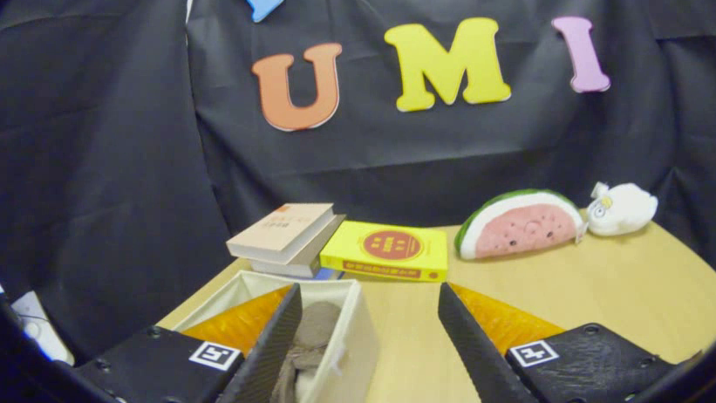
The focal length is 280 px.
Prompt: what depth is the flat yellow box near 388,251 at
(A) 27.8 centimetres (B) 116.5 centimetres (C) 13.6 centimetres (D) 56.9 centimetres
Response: (D)

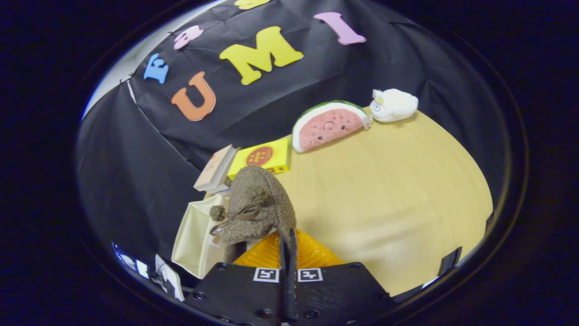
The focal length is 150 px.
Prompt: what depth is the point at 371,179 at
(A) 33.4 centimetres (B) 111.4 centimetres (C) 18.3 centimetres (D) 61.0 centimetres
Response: (A)

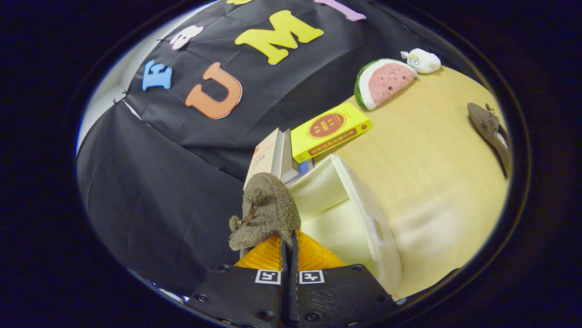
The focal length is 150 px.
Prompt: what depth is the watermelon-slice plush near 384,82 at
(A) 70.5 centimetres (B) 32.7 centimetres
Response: (B)

